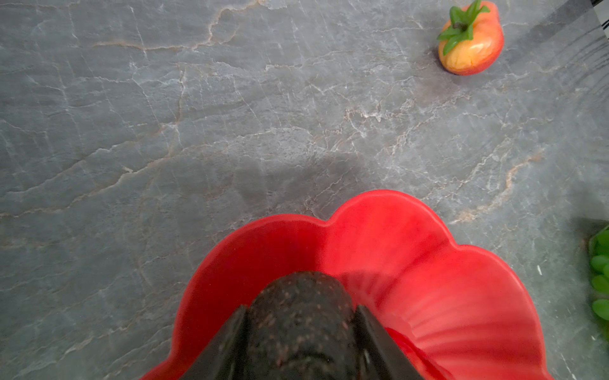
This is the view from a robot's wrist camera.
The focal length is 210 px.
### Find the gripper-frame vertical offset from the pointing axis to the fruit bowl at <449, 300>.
down: 4.7 cm

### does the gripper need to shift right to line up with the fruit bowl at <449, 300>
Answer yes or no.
yes

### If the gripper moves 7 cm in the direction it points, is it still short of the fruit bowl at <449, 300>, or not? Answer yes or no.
no

